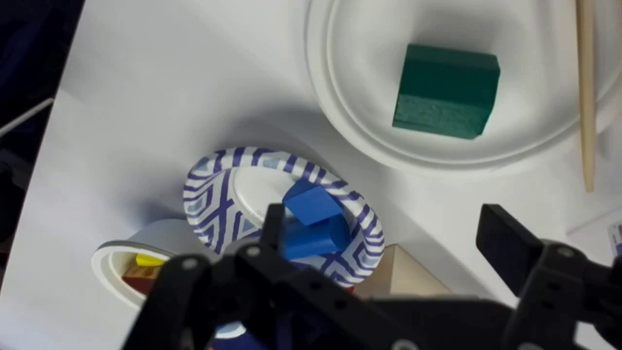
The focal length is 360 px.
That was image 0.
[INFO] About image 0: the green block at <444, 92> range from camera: 16 centimetres.
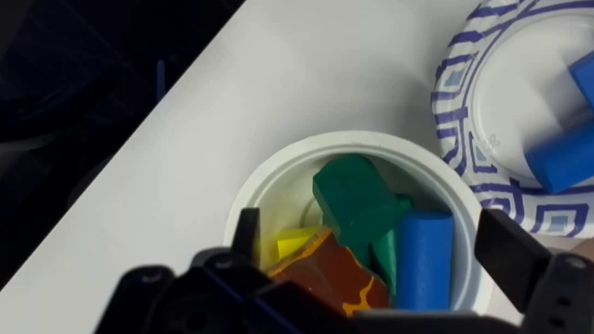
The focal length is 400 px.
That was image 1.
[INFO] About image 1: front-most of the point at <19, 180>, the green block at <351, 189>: The green block at <351, 189>.
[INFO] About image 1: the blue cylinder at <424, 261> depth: 24 centimetres.
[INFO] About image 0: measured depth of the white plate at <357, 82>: 20 centimetres.
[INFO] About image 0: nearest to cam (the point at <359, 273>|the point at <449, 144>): The point at <449, 144>.
